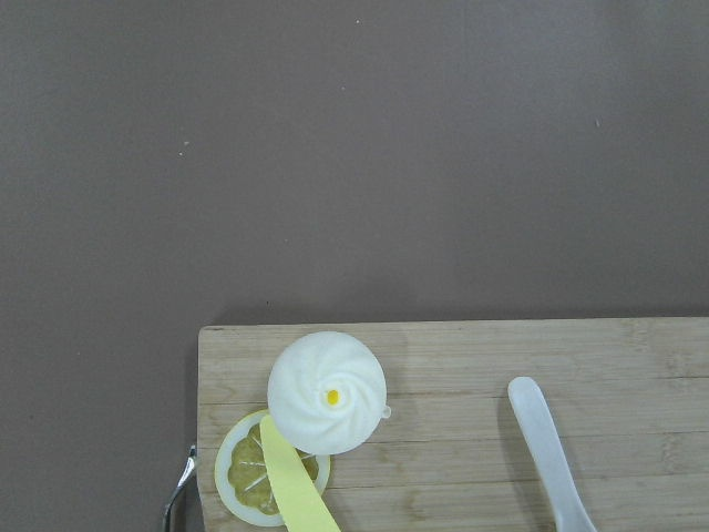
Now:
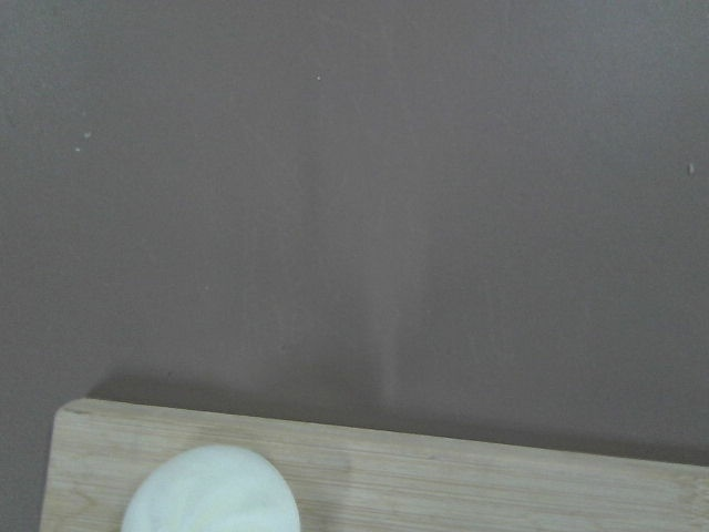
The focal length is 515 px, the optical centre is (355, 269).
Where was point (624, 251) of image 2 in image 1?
[564, 181]
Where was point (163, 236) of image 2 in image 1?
[251, 207]
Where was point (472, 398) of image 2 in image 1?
[479, 292]
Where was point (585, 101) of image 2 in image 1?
[524, 85]
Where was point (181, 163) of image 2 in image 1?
[257, 155]
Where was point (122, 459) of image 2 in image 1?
[250, 358]
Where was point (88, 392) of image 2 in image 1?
[213, 323]
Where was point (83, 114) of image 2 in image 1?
[182, 129]
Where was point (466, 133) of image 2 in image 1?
[450, 115]
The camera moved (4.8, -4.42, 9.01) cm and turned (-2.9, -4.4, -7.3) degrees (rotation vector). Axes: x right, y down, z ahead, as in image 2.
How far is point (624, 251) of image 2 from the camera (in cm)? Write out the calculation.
Match in image 1: (564, 181)
Lens distortion: small
Corrected for the turn = (564, 181) rotated by (2.9, 4.4, 7.3) degrees = (625, 182)
Disparity in y = 182 − 251 = -69 px
Pixels from centre = 182 − 269 = -87 px
Depth = (focal length × move down − pixels from centre × move ahead) / disparity = (515 × (-4.42) − (-87) × 9.01) / (-69) = (-2276.3 − (-783.87)) / (-69) = -1492.43 / (-69) = 21.6 cm
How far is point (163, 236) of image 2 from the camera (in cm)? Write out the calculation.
Match in image 1: (251, 207)
Lens distortion: small
Corrected for the turn = (251, 207) rotated by (2.9, 4.4, 7.3) degrees = (301, 171)
Disparity in x = 301 − 163 = 138 px
Pixels from centre = 301 − 355 = -54 px
Depth = (focal length × move right − pixels from centre × move ahead) / disparity = (515 × 4.8 − (-54) × 9.01) / 138 = (2472 − (-486.54)) / 138 = 2958.54 / 138 = 21.4 cm
